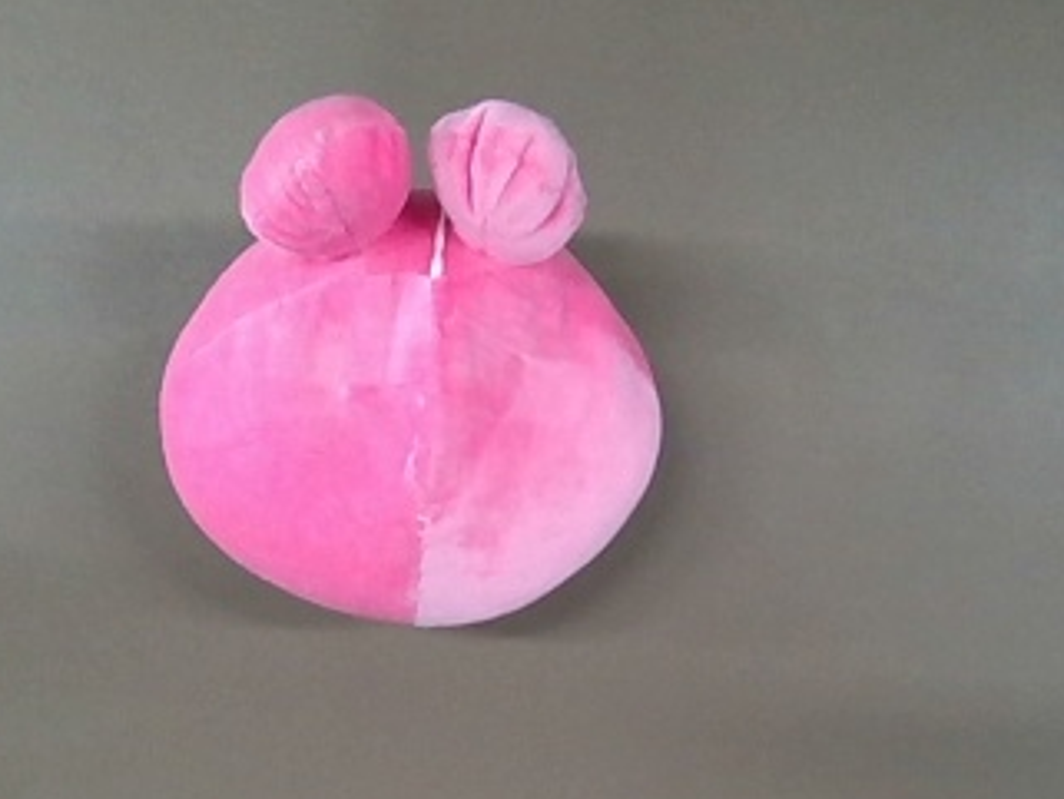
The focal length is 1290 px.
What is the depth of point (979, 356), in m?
0.569
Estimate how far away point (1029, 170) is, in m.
0.558
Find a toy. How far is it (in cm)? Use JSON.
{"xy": [406, 396], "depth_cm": 42.9}
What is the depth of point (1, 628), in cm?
57.3
